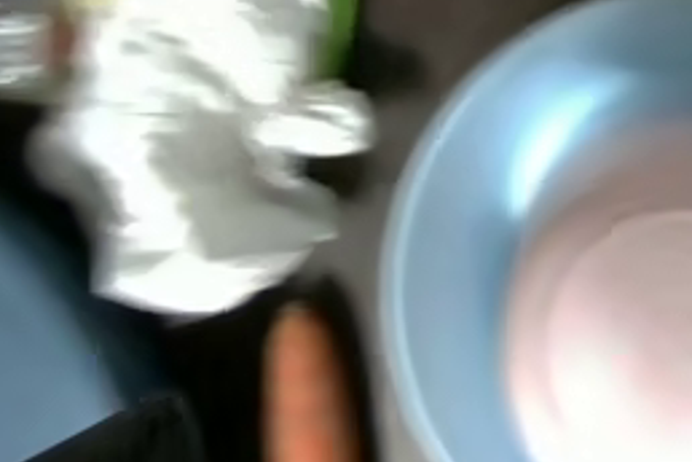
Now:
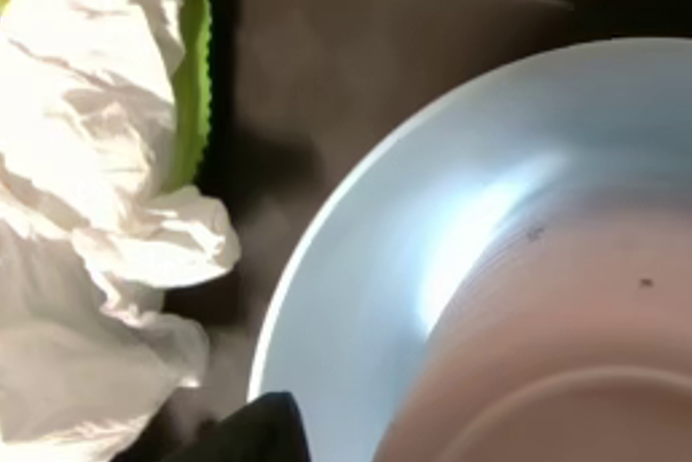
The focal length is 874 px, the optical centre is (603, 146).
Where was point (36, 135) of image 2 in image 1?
[217, 29]
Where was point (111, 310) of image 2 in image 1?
[268, 171]
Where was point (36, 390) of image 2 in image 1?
[218, 224]
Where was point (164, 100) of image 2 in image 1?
[320, 8]
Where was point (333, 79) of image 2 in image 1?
[444, 1]
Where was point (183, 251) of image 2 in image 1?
[330, 128]
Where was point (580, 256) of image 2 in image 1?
[650, 140]
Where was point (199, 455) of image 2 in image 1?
on the gripper
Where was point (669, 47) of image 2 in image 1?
out of view
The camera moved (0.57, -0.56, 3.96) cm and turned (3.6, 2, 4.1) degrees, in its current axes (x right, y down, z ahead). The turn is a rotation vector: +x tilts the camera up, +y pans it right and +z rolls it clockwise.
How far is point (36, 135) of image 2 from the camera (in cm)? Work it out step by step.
Same point in image 1: (217, 29)
Lens distortion: too large to triangulate
Depth ~ 15.0 cm
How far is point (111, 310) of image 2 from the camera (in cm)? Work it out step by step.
Same point in image 1: (268, 171)
Lens distortion: small
Corrected for the turn = (268, 171) rotated by (-3.6, -2, -4.1) degrees = (236, 252)
Parallax in x = 236 - 111 = 125 px
Pixels from centre = 236 - 603 = -367 px
Depth = (focal length * move right - pixels from centre * move ahead) / parallax = (874 * 0.57 - (-367) * 3.96) / 125 = (498.18 - (-1453.32)) / 125 = 1951.5 / 125 = 15.6 cm
